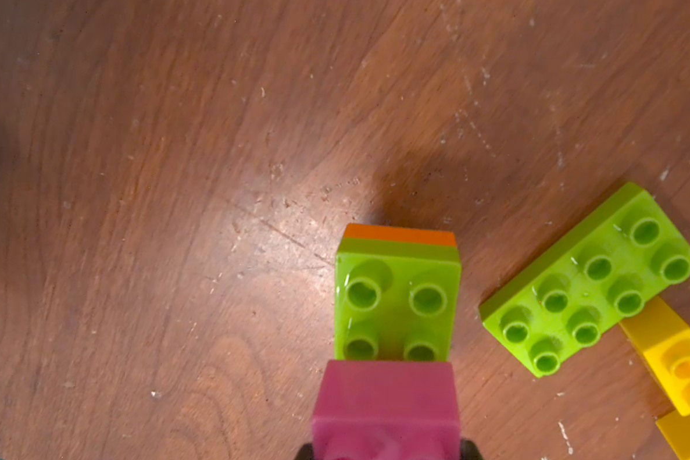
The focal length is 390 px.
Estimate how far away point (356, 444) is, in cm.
8.0
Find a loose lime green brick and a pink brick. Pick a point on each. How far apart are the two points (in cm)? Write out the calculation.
Loose lime green brick: pixel (587, 280), depth ≈ 12.4 cm
Pink brick: pixel (385, 416), depth ≈ 8.0 cm
Offset in the image plane ≈ 6.7 cm
Depth offset = 12.4 - 8.0 = 4.4 cm
Straight-line distance = √(offset in the image plane² + depth offset²) = √(6.7² + 4.4²) = 8.0 cm
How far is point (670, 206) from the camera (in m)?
0.128
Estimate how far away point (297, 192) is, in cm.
13.2
